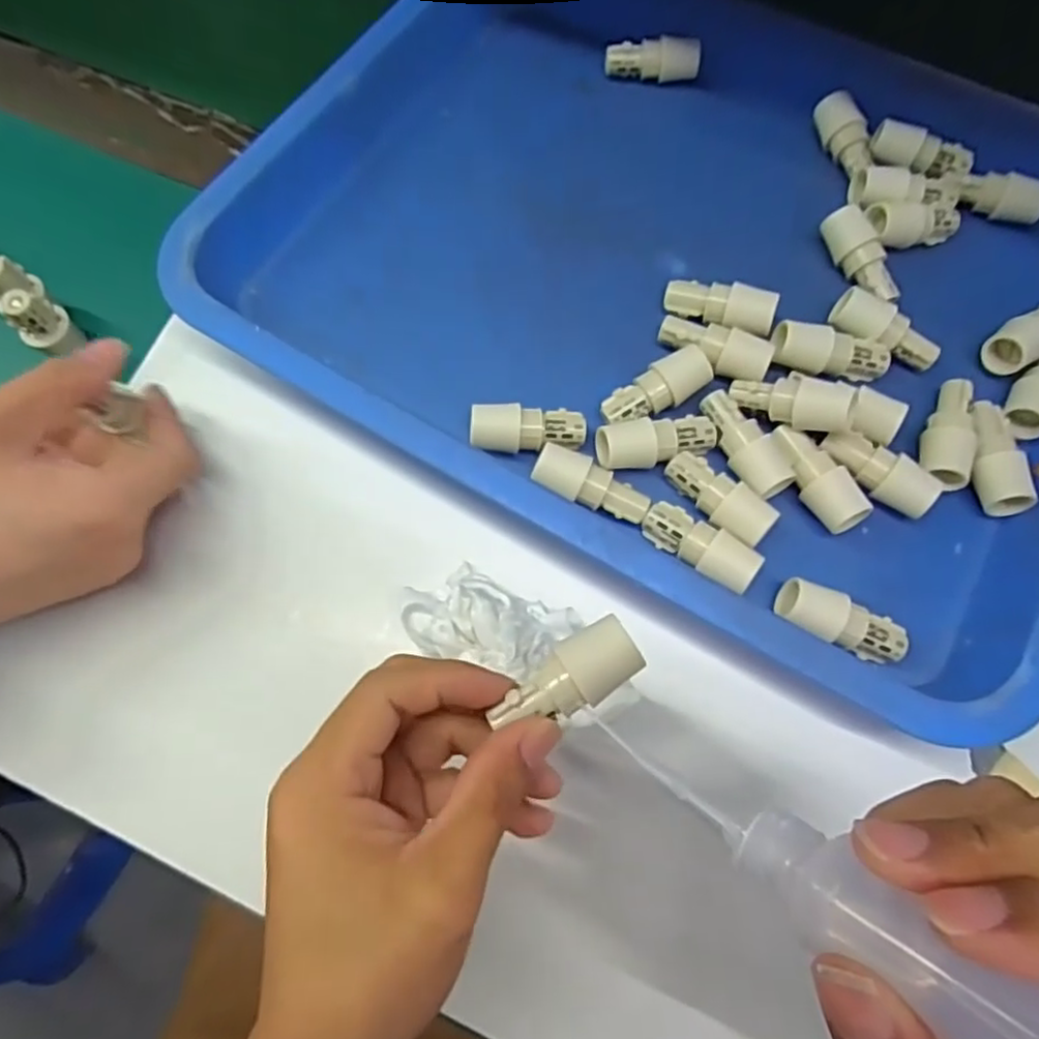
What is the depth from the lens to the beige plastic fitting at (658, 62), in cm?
41.5
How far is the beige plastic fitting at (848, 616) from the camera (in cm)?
30.1
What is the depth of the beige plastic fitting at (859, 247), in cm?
36.2
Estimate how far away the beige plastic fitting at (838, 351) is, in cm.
33.8
